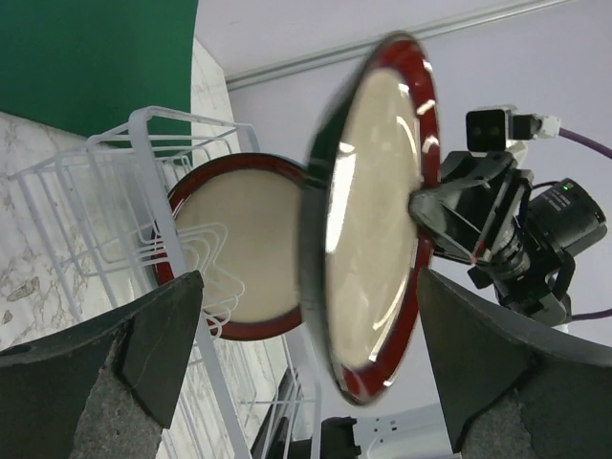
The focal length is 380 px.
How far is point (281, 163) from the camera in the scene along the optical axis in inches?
15.37

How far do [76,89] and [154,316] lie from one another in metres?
0.292

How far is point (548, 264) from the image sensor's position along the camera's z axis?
37.2 centimetres

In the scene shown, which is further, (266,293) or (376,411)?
(376,411)

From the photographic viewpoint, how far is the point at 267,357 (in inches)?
28.33

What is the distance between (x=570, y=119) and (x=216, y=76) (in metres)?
0.810

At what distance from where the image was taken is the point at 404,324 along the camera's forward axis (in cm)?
27.1

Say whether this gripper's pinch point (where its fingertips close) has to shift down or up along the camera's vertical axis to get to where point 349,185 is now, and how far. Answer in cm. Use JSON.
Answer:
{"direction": "up", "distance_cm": 4.2}

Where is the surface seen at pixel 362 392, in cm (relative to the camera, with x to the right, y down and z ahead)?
(2.7, 8.6, 19.7)

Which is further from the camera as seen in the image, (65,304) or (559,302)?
(559,302)

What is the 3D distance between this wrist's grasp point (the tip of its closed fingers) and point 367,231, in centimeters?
8.2

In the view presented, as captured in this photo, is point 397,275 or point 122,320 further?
point 397,275

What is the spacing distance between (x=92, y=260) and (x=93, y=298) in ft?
0.105

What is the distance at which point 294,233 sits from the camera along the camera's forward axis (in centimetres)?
40.6

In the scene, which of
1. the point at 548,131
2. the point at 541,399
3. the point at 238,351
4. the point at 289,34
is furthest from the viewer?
the point at 289,34

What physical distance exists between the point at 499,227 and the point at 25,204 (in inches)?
14.13

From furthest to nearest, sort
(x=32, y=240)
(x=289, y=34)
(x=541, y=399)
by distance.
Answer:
1. (x=289, y=34)
2. (x=32, y=240)
3. (x=541, y=399)

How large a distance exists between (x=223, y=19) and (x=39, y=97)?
1.625ft

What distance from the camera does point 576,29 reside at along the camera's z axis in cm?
84.9

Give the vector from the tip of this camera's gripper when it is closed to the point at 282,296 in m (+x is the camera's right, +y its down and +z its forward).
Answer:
(-0.030, 0.054, 0.262)

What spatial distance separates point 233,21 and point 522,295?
0.657 meters

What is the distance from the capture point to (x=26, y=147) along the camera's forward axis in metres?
0.265

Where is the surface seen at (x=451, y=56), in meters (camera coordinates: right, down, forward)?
(0.332, -0.411, 0.878)

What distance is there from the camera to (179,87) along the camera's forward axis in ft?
1.632

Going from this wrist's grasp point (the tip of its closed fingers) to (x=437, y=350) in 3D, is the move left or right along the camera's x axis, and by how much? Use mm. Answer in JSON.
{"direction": "right", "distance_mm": 43}

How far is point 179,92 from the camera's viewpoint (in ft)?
1.634

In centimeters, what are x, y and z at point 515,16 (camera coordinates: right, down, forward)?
(47.5, -49.8, 85.9)
